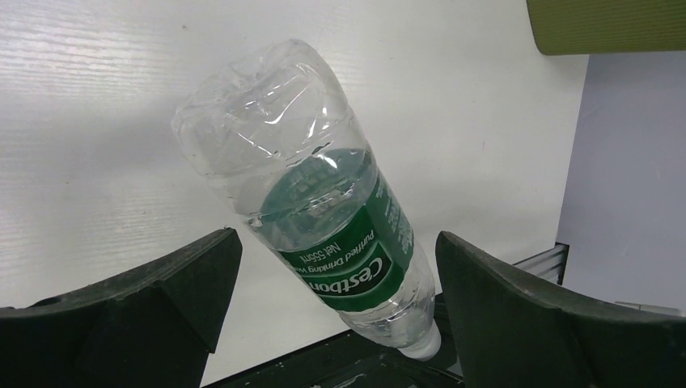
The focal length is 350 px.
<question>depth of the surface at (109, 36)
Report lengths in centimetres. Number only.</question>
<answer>22.3</answer>
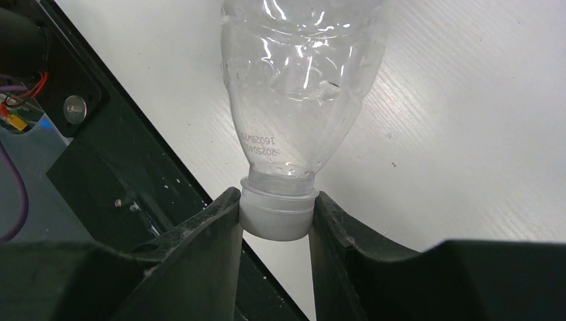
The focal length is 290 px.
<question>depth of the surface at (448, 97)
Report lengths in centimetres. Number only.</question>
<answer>21.7</answer>
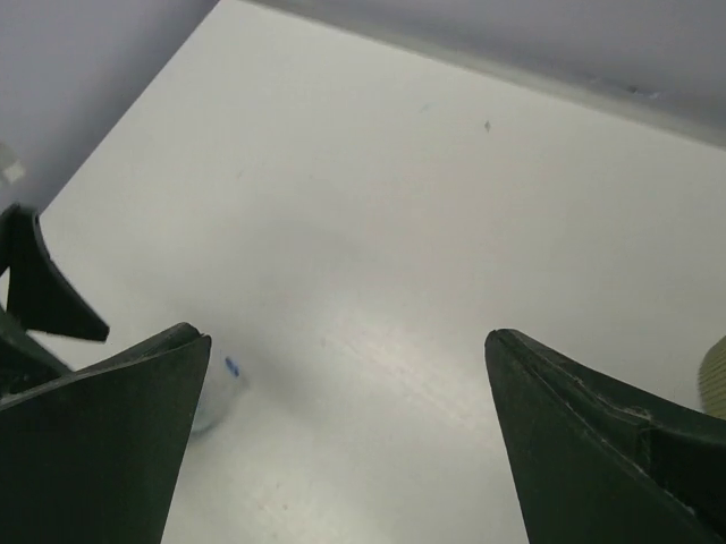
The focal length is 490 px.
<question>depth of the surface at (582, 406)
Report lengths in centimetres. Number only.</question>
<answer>8.9</answer>
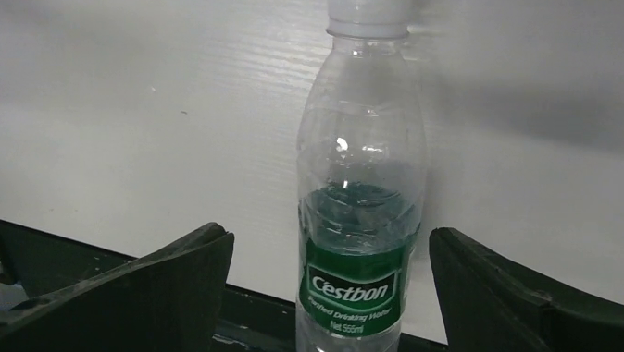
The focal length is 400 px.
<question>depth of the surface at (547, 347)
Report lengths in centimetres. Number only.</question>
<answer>6.6</answer>
